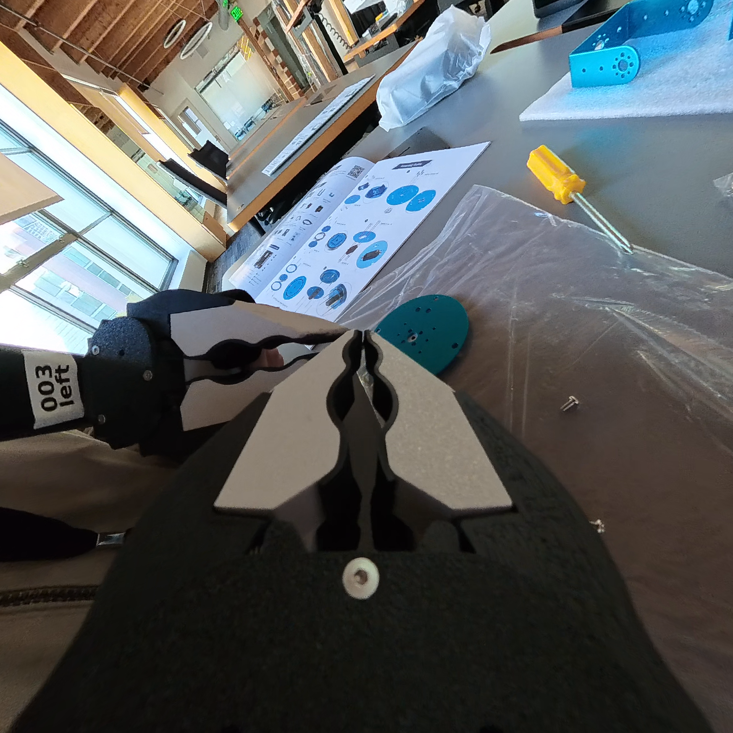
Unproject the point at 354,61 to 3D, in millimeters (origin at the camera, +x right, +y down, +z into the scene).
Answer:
(-149, -3663, 3695)

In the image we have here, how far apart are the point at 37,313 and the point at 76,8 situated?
5489 mm

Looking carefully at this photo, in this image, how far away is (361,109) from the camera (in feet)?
2.924

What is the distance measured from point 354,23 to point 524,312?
397.1cm

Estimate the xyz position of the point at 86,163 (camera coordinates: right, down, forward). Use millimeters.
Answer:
(-3195, -2311, 3509)

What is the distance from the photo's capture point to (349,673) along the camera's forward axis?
0.040 metres

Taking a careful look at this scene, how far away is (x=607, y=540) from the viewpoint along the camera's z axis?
113 mm

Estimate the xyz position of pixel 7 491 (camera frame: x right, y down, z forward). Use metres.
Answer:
(-0.210, 0.073, 0.179)

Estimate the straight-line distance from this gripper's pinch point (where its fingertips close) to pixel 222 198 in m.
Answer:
1.570

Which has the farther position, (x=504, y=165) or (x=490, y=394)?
(x=504, y=165)

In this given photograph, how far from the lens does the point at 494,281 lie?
0.213m

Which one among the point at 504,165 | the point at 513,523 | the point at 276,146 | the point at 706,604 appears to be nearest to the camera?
the point at 513,523

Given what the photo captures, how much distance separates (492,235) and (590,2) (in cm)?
39.9

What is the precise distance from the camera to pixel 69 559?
190 mm

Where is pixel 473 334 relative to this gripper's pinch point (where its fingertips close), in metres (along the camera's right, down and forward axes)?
(0.070, -0.006, 0.046)

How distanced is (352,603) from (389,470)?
0.029 m

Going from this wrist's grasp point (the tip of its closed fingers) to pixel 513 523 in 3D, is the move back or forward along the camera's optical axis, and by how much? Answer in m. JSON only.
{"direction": "back", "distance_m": 0.091}

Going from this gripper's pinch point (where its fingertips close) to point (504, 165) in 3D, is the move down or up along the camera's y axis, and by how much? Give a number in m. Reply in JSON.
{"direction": "up", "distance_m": 0.169}

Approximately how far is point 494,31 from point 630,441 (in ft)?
2.346

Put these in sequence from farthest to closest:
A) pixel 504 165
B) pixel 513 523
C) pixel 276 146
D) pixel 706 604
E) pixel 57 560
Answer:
pixel 276 146, pixel 504 165, pixel 57 560, pixel 706 604, pixel 513 523

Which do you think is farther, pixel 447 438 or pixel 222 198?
pixel 222 198

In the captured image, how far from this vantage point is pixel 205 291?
3.874 m

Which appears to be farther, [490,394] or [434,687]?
[490,394]

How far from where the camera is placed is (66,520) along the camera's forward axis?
0.646 ft

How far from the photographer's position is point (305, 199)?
540 mm

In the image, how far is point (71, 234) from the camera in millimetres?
2891
